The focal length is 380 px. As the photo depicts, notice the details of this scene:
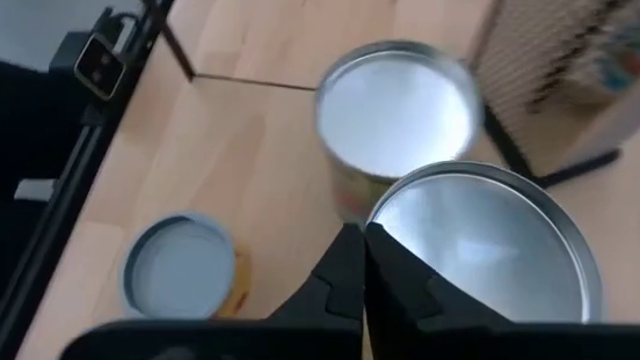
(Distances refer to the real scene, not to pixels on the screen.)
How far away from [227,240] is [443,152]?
125 mm

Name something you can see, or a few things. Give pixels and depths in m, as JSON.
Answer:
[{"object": "silver-topped can", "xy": [481, 244], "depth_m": 0.102}]

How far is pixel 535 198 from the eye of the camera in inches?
4.29

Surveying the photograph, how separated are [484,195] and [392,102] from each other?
0.062 metres

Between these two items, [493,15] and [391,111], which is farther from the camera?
[493,15]

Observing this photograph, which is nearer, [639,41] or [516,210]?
[516,210]

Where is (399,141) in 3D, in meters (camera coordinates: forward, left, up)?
(0.148, -0.031, 0.015)

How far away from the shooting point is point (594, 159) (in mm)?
271

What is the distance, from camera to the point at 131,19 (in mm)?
383

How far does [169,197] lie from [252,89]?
3.90 inches

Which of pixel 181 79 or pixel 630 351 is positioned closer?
pixel 630 351

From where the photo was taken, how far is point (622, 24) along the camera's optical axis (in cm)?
17.4

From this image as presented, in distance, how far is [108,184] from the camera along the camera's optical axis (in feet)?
1.049

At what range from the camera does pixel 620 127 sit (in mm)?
231

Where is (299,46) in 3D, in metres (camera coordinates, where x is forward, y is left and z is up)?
(0.353, 0.019, 0.126)

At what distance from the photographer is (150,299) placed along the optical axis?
0.204m

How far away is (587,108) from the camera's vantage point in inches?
8.25

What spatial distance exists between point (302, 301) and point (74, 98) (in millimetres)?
351
